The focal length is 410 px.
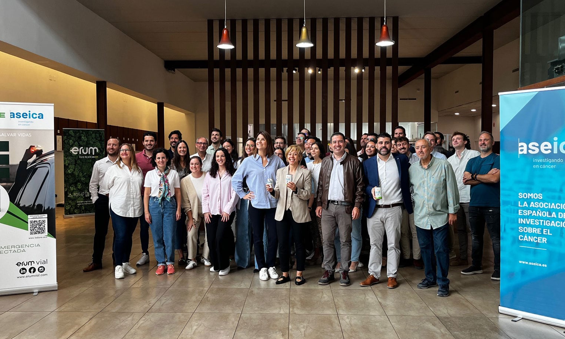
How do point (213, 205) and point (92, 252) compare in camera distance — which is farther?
point (92, 252)

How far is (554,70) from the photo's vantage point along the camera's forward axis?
417cm

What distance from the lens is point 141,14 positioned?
8.85 m

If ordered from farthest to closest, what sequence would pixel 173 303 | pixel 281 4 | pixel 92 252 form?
pixel 281 4, pixel 92 252, pixel 173 303

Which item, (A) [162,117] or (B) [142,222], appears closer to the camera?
(B) [142,222]

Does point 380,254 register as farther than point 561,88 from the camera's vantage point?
Yes

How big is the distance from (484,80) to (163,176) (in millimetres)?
7681

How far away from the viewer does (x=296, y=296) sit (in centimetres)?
427

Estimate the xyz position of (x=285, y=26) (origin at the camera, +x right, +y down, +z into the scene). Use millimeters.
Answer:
(64, -3447, 9778)

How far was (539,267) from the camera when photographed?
11.8 ft

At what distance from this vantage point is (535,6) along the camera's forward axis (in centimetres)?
449

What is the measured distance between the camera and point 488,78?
9.22 metres

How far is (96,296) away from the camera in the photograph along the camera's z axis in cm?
424

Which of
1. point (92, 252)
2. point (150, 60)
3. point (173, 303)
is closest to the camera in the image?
point (173, 303)

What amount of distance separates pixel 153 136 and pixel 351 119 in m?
15.5

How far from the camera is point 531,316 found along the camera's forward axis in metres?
3.64

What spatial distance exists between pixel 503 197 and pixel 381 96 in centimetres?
586

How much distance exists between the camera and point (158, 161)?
5.00 metres

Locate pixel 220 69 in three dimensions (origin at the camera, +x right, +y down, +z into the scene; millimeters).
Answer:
(-1440, -2318, 9305)

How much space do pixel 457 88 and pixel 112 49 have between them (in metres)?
11.9

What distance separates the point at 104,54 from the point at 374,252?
780cm

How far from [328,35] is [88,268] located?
26.6 ft

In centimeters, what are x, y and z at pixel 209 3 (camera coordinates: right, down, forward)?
(-149, -339, 824)
